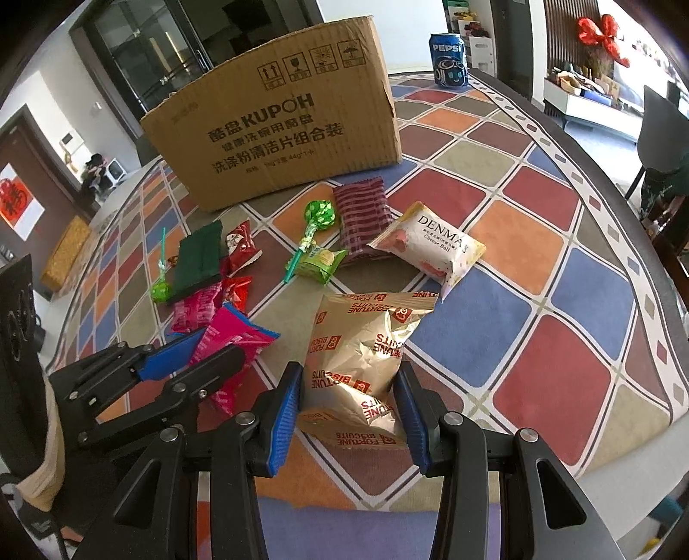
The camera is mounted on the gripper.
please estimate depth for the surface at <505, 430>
approx. 10.5 centimeters
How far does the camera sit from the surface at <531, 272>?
approx. 14.8 centimeters
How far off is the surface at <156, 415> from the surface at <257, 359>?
approx. 8.9 centimeters
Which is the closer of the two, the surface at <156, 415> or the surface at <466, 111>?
the surface at <156, 415>
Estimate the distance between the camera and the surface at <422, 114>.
approx. 28.9 centimeters
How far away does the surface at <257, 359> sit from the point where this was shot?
approx. 16.8 centimeters
